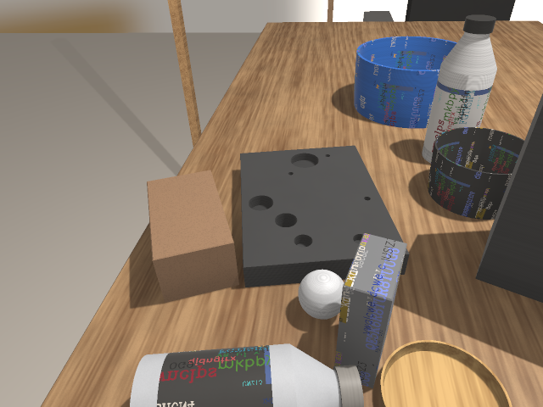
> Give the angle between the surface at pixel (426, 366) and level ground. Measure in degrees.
0°
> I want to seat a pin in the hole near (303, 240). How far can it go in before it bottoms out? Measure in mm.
11 millimeters
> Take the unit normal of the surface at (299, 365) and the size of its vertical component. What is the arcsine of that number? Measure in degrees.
55°
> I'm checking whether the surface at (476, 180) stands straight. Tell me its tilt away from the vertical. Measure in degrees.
2°
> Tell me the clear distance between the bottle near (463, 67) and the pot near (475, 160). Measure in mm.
4 millimeters
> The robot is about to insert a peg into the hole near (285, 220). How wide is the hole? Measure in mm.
22 millimeters
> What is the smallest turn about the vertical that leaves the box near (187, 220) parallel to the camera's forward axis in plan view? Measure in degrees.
15°
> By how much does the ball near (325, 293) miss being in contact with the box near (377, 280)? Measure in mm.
7 millimeters
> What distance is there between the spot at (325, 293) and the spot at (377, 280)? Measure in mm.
78 millimeters
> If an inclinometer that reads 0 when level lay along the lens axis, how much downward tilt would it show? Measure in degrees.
37°
